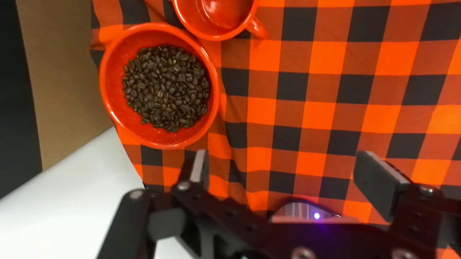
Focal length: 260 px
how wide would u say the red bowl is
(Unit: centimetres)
16.9 centimeters
